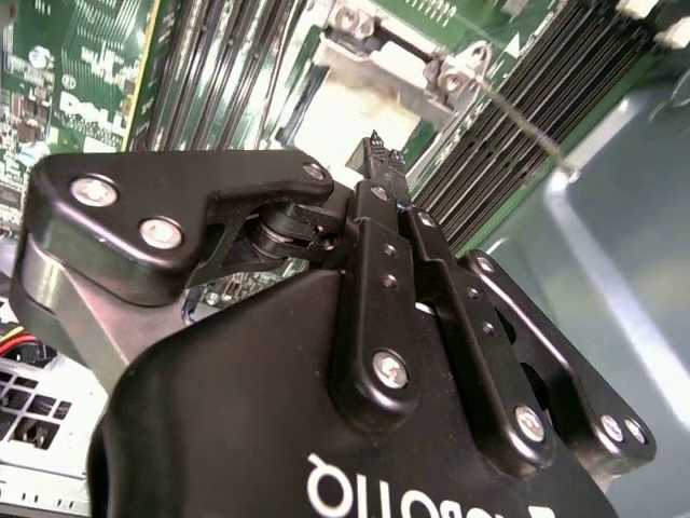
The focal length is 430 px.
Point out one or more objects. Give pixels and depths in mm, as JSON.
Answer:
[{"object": "lever", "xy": [532, 130], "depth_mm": 182}]

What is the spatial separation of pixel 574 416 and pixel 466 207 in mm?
129

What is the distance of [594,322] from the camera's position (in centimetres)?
15.1

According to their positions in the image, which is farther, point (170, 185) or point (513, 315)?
point (513, 315)

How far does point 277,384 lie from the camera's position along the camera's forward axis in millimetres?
65

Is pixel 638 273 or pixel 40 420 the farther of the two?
pixel 40 420

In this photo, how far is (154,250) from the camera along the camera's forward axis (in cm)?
7.0

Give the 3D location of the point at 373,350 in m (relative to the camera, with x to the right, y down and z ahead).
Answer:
(0.005, 0.015, 0.071)

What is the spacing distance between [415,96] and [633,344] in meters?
0.12

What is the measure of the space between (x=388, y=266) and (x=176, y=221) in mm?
45

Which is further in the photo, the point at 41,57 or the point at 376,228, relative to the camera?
the point at 41,57

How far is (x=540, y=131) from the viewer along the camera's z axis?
0.598 ft

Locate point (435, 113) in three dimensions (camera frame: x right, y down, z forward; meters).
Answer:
(0.037, -0.058, 0.172)

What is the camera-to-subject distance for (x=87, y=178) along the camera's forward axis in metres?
0.07

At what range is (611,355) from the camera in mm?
141

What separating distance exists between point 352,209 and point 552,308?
0.10 meters

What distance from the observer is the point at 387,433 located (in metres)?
0.07

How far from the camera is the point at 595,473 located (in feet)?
0.29
